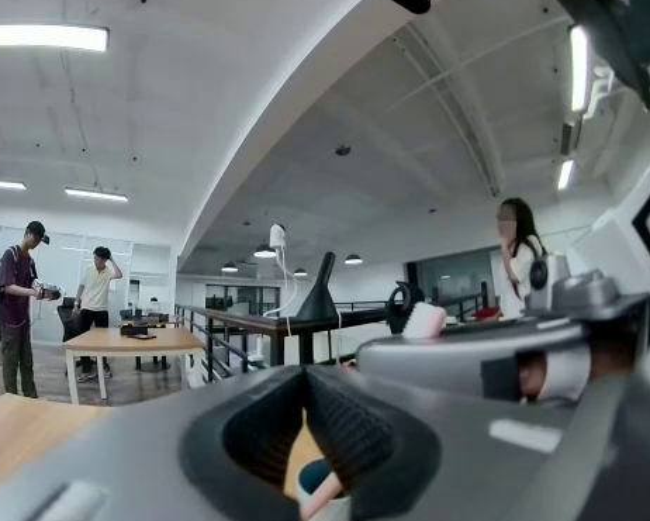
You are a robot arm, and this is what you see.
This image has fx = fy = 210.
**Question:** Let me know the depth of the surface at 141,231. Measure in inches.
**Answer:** About 146.0 inches

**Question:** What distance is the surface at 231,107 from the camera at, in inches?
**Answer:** About 93.3 inches

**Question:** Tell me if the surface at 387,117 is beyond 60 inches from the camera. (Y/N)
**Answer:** Y

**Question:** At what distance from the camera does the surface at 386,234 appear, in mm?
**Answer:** About 6141 millimeters

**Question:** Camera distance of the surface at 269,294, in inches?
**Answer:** About 232.1 inches

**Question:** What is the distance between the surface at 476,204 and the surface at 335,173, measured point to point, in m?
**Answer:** About 3.762 meters

